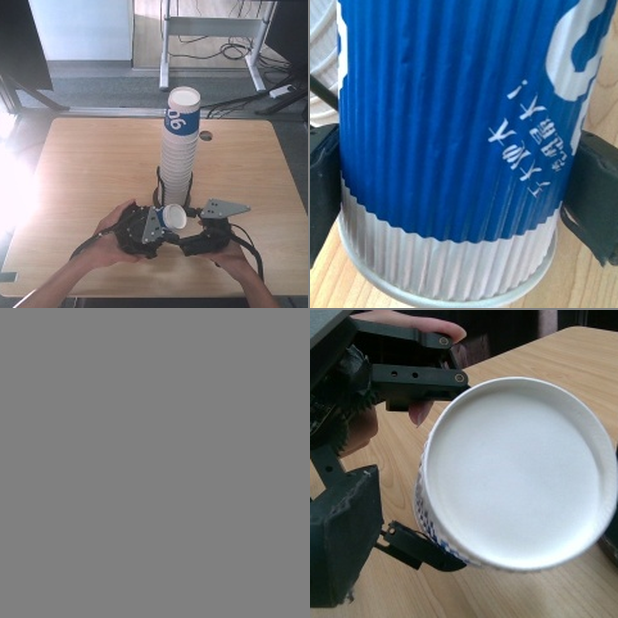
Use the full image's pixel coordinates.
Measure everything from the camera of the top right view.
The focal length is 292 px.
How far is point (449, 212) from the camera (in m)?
0.069
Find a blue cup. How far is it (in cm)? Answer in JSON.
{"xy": [454, 121], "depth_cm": 6.1}
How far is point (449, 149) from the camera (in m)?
0.063
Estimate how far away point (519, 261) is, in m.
0.080
